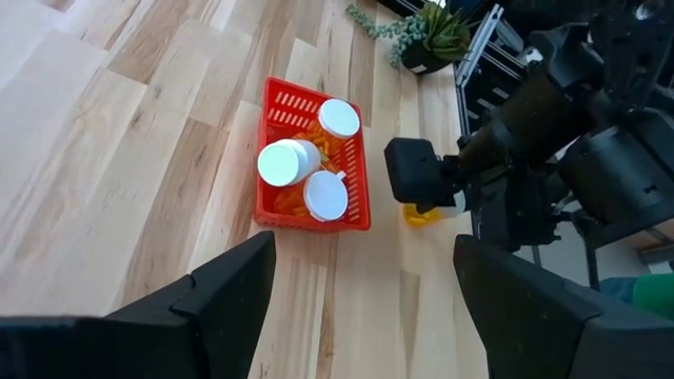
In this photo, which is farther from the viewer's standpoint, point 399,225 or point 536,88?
point 399,225

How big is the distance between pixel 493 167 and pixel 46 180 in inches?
14.23

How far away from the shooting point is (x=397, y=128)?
0.507 metres

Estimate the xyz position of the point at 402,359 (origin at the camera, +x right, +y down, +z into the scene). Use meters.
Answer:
(0.067, 0.177, 0.359)

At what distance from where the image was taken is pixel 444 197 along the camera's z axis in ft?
1.051

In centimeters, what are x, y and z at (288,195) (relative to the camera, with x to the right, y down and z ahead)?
(-5.0, 0.3, 33.5)

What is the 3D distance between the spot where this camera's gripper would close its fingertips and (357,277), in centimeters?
27.2

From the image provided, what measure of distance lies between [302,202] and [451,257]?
23.6 centimetres

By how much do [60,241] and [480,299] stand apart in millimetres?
298

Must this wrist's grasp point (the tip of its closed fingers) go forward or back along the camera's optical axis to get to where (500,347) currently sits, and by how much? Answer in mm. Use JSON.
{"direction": "back", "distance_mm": 24}

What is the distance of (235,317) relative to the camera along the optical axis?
0.254ft

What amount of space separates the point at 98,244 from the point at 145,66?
0.188 m

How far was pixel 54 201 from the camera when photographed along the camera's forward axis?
264 mm

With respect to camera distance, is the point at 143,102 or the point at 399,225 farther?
the point at 399,225

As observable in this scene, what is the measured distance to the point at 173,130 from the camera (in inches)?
13.18

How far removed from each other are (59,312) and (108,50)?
0.809ft

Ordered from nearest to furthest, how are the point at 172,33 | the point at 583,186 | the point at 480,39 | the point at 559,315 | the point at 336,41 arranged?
the point at 559,315 → the point at 583,186 → the point at 172,33 → the point at 336,41 → the point at 480,39

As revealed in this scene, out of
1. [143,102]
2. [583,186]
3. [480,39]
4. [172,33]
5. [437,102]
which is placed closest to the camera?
[583,186]

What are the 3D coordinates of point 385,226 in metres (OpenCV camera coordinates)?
(0.057, 0.042, 0.420)

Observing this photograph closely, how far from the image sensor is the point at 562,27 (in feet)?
0.773

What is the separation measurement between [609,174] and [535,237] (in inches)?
3.22

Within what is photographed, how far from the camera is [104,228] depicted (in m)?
0.273

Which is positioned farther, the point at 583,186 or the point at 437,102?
the point at 437,102

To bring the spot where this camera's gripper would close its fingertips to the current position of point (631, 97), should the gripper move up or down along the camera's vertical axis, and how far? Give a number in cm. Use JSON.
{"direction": "up", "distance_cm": 7.3}

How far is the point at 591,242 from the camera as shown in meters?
0.222

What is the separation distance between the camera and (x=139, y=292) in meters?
0.268

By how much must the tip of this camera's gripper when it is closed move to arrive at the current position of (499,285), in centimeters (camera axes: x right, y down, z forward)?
(3.0, 0.5, -2.4)
